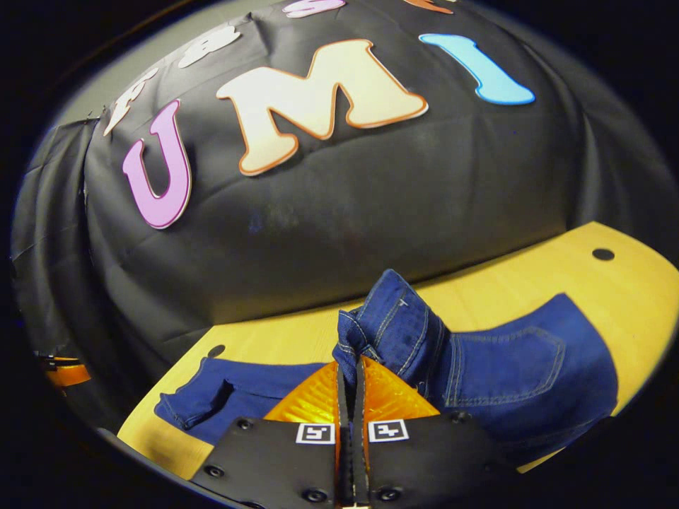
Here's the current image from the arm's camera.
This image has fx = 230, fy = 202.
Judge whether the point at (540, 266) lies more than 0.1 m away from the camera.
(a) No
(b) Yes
(b)
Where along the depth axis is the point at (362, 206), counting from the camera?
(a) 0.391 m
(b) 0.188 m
(a)
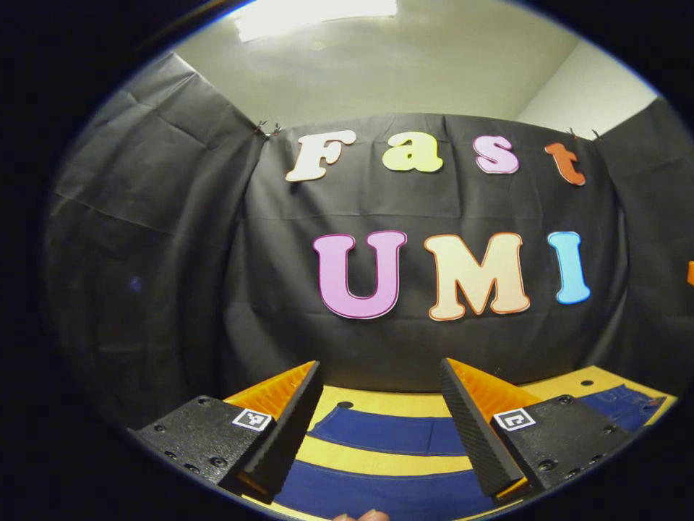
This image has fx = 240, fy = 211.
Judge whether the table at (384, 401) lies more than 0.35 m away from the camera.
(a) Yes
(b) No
(a)
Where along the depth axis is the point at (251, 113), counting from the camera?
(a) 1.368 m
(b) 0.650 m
(a)
